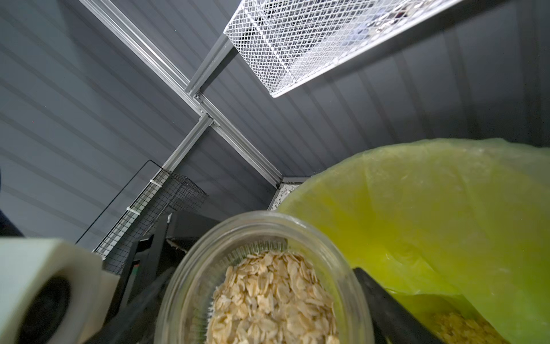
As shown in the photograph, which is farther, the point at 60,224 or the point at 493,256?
the point at 60,224

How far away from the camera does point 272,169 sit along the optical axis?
79.0 centimetres

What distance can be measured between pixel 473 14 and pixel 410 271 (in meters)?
0.273

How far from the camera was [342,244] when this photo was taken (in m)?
0.208

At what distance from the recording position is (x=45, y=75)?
17.81 inches

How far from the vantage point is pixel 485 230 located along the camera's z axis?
0.430 ft

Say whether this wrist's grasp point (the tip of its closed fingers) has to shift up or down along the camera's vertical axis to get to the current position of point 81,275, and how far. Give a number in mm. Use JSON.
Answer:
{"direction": "up", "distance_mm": 20}

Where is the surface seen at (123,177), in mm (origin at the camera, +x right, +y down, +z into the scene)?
(-390, 23, 528)

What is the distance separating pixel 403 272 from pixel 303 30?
0.306 metres

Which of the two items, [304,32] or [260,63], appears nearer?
[260,63]

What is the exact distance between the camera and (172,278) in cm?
8.6

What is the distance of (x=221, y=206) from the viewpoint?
2.256 feet

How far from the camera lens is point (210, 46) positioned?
457 mm

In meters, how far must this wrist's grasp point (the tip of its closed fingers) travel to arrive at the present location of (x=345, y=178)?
0.127

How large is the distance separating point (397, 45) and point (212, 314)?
1.186 feet

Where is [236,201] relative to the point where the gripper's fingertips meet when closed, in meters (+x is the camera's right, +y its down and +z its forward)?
(-0.113, 0.062, 0.626)

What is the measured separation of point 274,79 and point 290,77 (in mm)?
26

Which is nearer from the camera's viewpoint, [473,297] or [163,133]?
[473,297]

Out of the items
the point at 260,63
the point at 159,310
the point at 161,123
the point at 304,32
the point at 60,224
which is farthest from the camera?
the point at 161,123

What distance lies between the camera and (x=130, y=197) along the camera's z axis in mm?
532

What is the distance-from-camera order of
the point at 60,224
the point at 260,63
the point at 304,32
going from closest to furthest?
the point at 260,63
the point at 304,32
the point at 60,224

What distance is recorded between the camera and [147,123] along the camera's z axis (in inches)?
22.34

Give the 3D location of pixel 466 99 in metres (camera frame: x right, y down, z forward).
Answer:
(0.290, -0.095, 0.279)

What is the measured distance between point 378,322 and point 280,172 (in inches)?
29.01

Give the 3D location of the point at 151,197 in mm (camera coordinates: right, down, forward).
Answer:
(-326, 74, 549)

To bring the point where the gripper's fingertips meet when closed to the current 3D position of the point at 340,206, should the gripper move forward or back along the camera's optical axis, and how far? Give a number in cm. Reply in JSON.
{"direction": "forward", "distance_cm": 10.3}

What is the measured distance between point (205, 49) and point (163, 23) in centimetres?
12.0
